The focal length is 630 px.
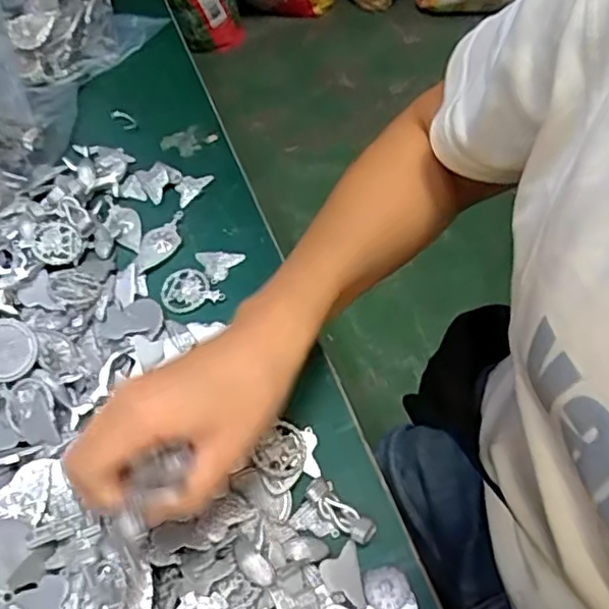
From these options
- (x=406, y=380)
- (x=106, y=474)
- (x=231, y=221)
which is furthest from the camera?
(x=406, y=380)

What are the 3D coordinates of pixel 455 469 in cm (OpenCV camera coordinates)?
(11.6, 12.7, 47.9)

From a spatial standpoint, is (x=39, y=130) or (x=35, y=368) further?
(x=39, y=130)

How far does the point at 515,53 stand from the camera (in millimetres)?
291

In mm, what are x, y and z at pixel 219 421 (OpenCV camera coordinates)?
(-39, 54, 291)

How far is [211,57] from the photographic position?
5.855 feet

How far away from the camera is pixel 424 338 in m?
1.229

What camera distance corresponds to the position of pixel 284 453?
14.60 inches

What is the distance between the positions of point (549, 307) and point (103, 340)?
0.287 m

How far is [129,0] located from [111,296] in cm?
52.7

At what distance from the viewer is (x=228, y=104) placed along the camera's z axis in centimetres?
167.5

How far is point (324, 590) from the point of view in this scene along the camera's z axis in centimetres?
33.6

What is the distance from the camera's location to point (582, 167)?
26.2cm

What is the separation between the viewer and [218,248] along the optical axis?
465mm

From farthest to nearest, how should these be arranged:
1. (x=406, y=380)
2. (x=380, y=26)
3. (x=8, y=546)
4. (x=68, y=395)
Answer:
(x=380, y=26) > (x=406, y=380) > (x=68, y=395) > (x=8, y=546)

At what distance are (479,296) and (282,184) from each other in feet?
1.653

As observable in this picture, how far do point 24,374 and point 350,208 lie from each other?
232 millimetres

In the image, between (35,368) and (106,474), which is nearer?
(106,474)

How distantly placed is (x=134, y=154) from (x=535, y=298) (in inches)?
14.32

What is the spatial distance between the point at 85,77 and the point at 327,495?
43.6 cm

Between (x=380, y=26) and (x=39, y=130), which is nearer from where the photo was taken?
(x=39, y=130)

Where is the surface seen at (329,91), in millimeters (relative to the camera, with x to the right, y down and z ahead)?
(65, -550, 1645)

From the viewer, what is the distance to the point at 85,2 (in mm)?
570
